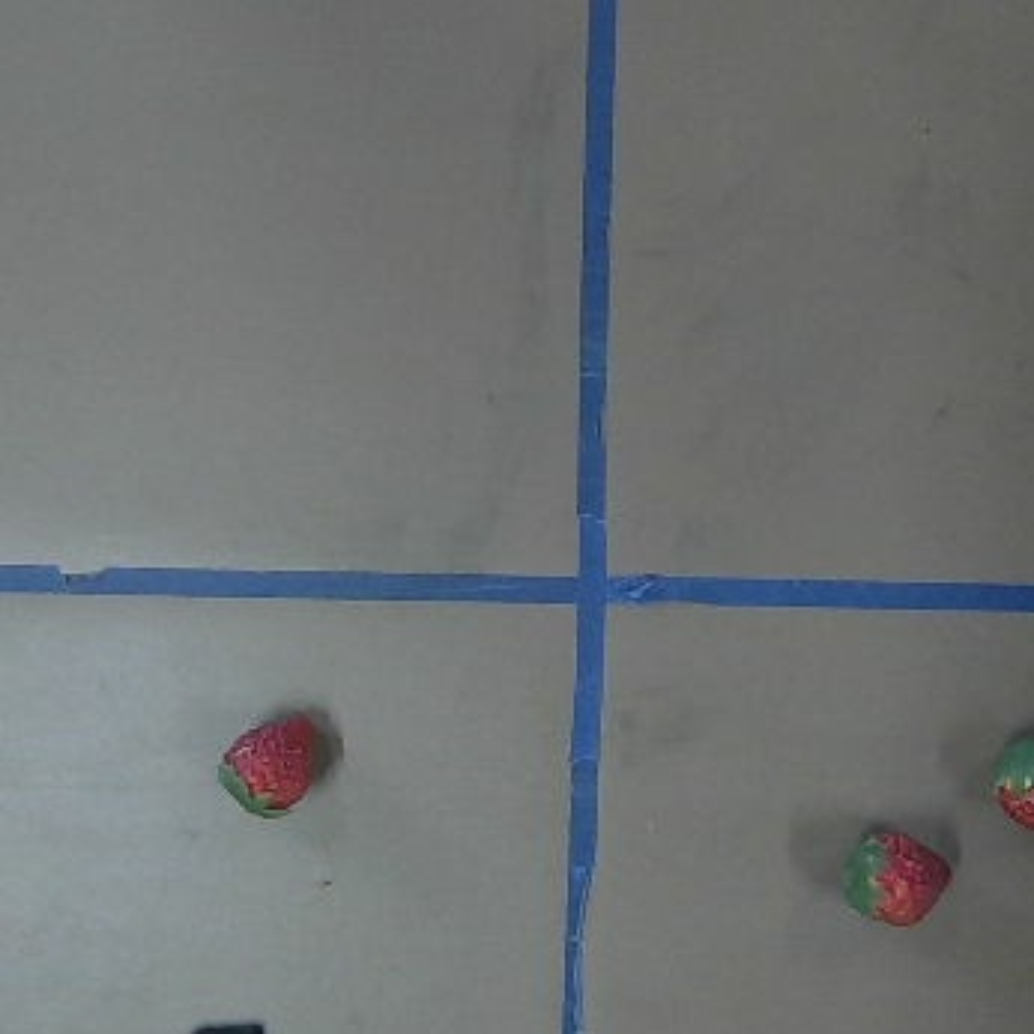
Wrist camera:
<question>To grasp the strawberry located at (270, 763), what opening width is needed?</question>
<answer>~3.8 cm</answer>
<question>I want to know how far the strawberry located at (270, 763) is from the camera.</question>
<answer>~47.1 cm</answer>
